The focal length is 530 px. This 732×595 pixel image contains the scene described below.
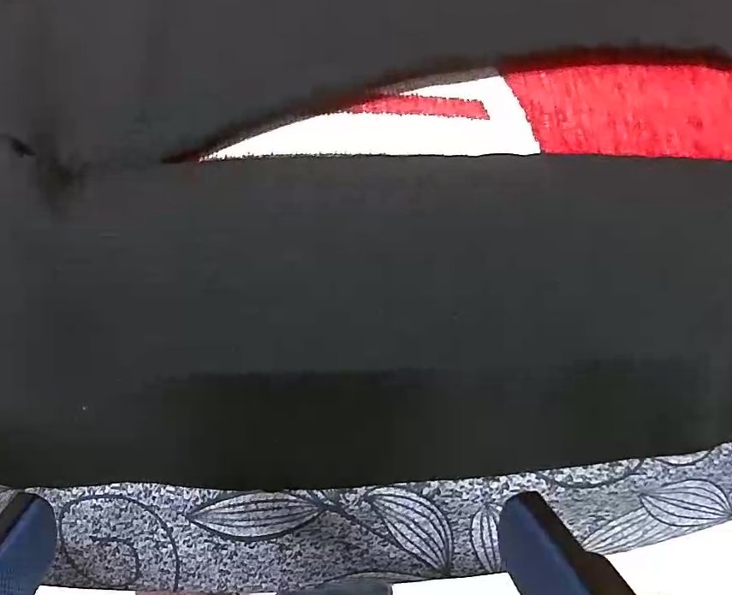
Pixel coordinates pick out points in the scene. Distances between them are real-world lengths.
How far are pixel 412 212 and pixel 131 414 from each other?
0.115 metres

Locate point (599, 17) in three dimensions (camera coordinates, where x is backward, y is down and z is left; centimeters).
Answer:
(-18.7, -12.0, -10.4)

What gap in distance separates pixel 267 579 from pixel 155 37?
0.214 m

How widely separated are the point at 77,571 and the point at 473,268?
18.8cm

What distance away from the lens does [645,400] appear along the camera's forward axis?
16.6cm

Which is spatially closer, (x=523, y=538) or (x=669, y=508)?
(x=523, y=538)

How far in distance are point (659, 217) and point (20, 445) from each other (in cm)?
25.4

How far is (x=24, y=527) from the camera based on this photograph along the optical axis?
85 millimetres

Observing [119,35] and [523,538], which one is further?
[119,35]

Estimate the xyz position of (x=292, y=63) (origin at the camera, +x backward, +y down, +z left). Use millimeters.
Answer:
(-177, -85, 24)

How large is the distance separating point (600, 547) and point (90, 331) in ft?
0.673

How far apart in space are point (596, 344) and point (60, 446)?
193mm

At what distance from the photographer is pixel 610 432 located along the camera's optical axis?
166 millimetres

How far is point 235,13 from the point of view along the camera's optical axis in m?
0.181

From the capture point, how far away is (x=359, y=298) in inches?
6.36

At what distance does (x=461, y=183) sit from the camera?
0.544 feet

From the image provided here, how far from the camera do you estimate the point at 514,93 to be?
0.180 metres

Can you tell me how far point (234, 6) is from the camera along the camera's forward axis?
182mm

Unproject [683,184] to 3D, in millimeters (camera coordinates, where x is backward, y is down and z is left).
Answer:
(-175, -46, -125)

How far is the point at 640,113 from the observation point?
18.3 cm
